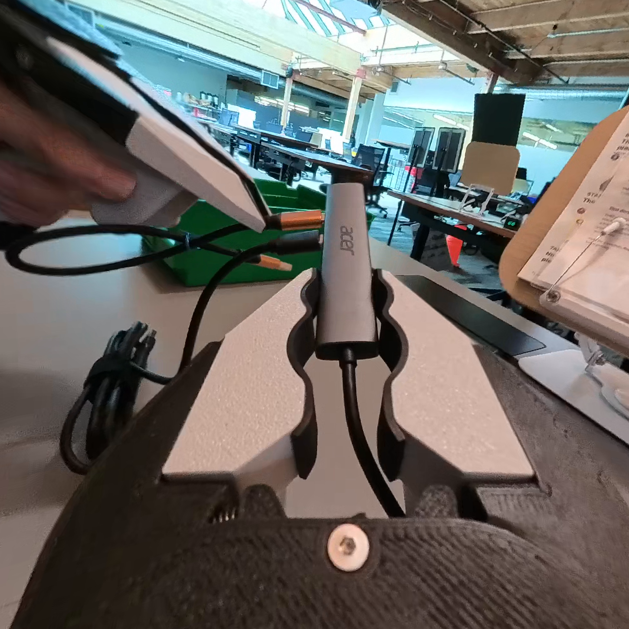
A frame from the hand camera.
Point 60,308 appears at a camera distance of 33.4 cm.
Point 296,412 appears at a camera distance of 7.6 cm.
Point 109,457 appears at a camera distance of 7.0 cm.
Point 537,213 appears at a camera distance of 34.3 cm.
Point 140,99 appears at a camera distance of 15.9 cm.
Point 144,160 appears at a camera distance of 14.9 cm.
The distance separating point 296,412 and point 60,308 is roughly 33.9 cm.
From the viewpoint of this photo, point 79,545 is 5.8 cm away.
